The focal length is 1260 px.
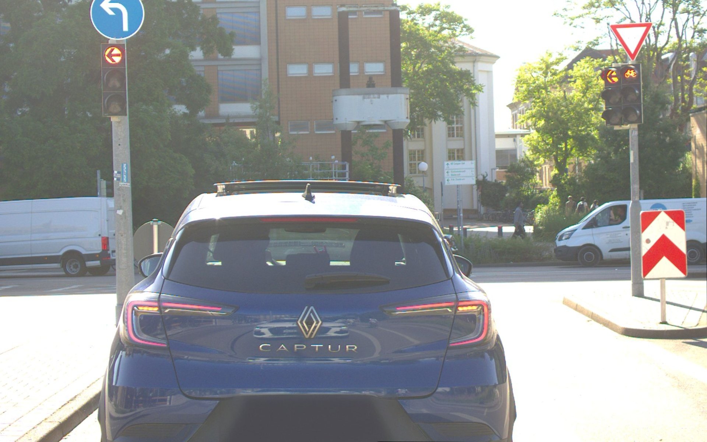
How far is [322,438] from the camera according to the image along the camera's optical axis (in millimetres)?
5009

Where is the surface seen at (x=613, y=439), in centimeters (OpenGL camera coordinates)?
(167, -141, -803)

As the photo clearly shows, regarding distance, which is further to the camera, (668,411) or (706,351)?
(706,351)

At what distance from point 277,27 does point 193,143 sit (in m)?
20.2

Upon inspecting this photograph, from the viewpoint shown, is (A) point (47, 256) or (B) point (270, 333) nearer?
(B) point (270, 333)

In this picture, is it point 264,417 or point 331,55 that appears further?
point 331,55

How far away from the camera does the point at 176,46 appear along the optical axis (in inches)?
2219

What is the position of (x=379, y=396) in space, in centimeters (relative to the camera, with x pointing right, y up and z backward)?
(11, -71, -498)

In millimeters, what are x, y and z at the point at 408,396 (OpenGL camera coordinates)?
(224, -706, -4973)

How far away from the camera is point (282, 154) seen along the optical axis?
4170 cm

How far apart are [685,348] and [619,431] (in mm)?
5036

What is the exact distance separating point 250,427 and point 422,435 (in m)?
0.67

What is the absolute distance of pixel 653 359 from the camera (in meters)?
12.1

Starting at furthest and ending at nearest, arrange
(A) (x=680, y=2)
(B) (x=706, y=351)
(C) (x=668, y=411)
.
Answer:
1. (A) (x=680, y=2)
2. (B) (x=706, y=351)
3. (C) (x=668, y=411)

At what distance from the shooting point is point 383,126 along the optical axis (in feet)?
222

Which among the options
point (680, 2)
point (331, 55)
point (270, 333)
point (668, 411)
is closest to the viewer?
point (270, 333)

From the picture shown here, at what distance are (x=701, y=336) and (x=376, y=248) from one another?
29.9 feet

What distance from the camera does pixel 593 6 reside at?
70040mm

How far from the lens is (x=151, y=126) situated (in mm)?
52864

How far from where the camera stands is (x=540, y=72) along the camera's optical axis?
79082mm

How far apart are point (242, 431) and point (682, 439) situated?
162 inches

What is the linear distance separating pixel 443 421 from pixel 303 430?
1.83ft

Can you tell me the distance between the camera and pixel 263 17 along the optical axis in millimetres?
79972
